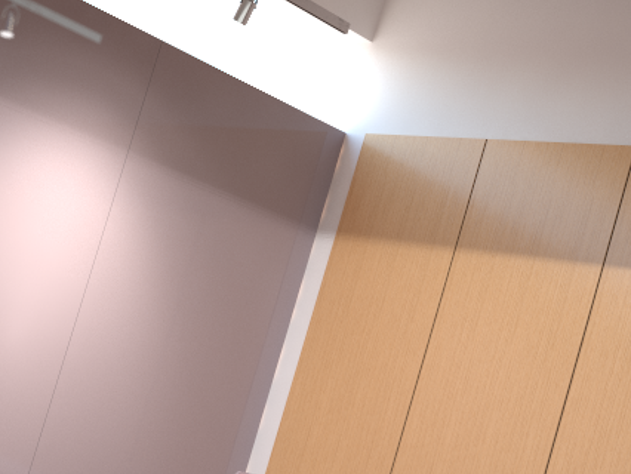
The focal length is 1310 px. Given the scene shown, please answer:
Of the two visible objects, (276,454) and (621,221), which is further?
(276,454)

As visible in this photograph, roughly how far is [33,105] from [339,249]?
223 centimetres

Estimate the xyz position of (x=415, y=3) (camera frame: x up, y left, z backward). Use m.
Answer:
(1.53, -0.66, -8.74)

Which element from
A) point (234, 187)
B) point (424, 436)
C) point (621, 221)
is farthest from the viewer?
point (234, 187)

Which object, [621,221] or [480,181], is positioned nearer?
[621,221]

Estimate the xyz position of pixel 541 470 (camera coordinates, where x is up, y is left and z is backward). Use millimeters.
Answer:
(-1229, -1192, -6840)

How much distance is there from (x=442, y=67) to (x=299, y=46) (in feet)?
3.61

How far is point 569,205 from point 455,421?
4.49 ft

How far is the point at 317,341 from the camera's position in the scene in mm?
8418

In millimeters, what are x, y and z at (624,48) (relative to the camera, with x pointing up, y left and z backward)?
(1044, -1714, -7332)

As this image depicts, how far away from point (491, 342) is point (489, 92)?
1.60 metres

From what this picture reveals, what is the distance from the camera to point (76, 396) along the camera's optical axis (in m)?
7.68

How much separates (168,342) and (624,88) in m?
3.10

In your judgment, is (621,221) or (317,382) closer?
(621,221)

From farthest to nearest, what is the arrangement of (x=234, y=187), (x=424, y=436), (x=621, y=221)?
(x=234, y=187) → (x=424, y=436) → (x=621, y=221)

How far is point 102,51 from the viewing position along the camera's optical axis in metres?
7.61

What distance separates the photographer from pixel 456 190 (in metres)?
7.93

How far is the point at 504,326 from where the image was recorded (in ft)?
24.0

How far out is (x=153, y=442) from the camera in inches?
317

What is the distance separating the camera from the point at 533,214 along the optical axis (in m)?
7.42

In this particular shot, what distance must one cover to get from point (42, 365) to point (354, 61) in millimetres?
3049

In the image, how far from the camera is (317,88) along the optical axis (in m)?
9.08

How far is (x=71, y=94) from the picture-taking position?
7506mm
